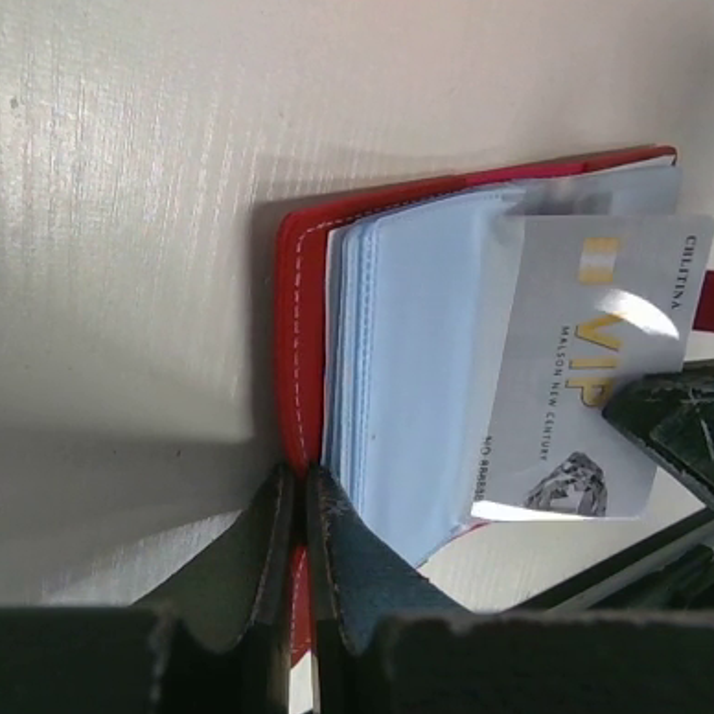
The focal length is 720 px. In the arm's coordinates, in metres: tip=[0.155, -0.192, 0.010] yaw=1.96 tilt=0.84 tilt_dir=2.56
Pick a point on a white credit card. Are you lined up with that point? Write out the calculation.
White credit card: at (608, 284)
Going straight down, the gripper lands at: (295, 475)
Offset right in the picture ≈ 0.077 m
Offset up in the picture ≈ 0.030 m
Picture right, in the arm's axes = (cos(yaw), sin(yaw)) = (cos(1.96), sin(1.96)) = (-0.379, 0.925)
Picture up, in the arm's axes = (-sin(yaw), cos(yaw)) = (-0.925, -0.379)
Move = offset right × picture right + offset up × picture up = 0.077 × (-0.379, 0.925) + 0.030 × (-0.925, -0.379) = (-0.057, 0.060) m
Target = tip + move = (0.155, -0.192) + (-0.057, 0.060) = (0.098, -0.132) m
Distance to move = √((-0.057)² + 0.060²) = 0.083 m
Lined up (within 0.02 m)? 0.083 ≥ 0.02, so no
